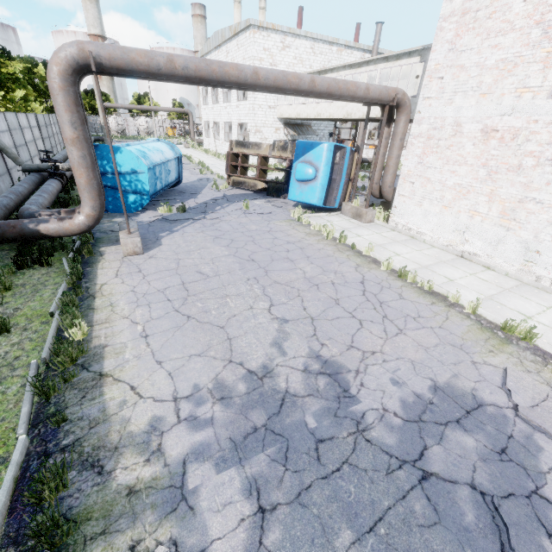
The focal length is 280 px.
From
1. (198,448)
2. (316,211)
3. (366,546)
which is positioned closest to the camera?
(366,546)

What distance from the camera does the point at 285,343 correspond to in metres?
5.56

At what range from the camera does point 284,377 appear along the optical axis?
4812 millimetres

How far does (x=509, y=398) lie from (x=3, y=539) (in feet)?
22.9

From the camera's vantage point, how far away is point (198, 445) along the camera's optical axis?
3734 millimetres

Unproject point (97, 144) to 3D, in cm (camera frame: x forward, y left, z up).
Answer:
(1104, 712, 526)

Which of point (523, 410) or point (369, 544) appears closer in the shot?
point (369, 544)

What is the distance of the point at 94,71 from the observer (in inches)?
256

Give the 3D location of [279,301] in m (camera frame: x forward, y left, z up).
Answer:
(6.88, -0.10, -0.63)

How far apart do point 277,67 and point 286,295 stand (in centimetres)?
2652

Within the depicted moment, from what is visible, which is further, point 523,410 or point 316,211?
point 316,211

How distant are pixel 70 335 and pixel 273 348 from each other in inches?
159

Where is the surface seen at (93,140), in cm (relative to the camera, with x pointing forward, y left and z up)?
(3631, 2400, 1787)

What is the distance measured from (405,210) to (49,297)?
41.1 ft

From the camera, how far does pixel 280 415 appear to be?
418cm

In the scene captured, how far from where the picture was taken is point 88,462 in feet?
11.4

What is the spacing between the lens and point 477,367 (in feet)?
17.2

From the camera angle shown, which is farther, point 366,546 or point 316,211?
point 316,211

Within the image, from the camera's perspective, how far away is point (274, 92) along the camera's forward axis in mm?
9617

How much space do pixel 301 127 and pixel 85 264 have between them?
2622 centimetres

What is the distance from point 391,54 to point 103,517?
20.6 metres

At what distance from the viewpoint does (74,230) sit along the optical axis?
7848 mm

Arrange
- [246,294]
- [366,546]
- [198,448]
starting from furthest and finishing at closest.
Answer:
[246,294] → [198,448] → [366,546]
